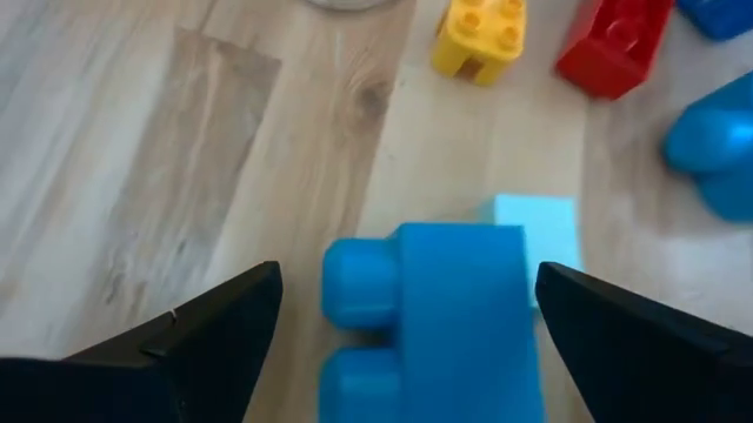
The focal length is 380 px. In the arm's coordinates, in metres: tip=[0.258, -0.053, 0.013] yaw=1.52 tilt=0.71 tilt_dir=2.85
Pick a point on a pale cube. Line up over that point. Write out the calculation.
Pale cube: at (540, 233)
Where the gripper would land: (414, 281)
Error right in the image ≈ 0.048 m
Error up in the image ≈ 0.019 m
Image right, in the arm's axes = (cos(yaw), sin(yaw)) = (cos(1.52), sin(1.52)) = (0.051, 0.999)
Image up, in the arm's axes = (-sin(yaw), cos(yaw)) = (-0.999, 0.051)
Move = error right × image right + error up × image up = 0.048 × (0.051, 0.999) + 0.019 × (-0.999, 0.051) = (-0.017, 0.049) m
Target = tip + move = (0.258, -0.053) + (-0.017, 0.049) = (0.241, -0.004) m
Length of the move = √((-0.017)² + 0.049²) = 0.052 m
Lined up to begin with (within 0.02 m)? 0.052 ≥ 0.02, so no
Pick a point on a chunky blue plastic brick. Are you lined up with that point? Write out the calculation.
Chunky blue plastic brick: at (441, 311)
Where the gripper would land: (414, 281)
Error right in the image ≈ 0.006 m
Error up in the image ≈ -0.009 m
Image right, in the arm's axes = (cos(yaw), sin(yaw)) = (cos(1.52), sin(1.52)) = (0.051, 0.999)
Image up, in the arm's axes = (-sin(yaw), cos(yaw)) = (-0.999, 0.051)
Move = error right × image right + error up × image up = 0.006 × (0.051, 0.999) + (-0.009) × (-0.999, 0.051) = (0.009, 0.006) m
Target = tip + move = (0.258, -0.053) + (0.009, 0.006) = (0.267, -0.047) m
Length of the move = √(0.009² + 0.006²) = 0.011 m
Lined up (within 0.02 m)? 0.011 < 0.02, so yes
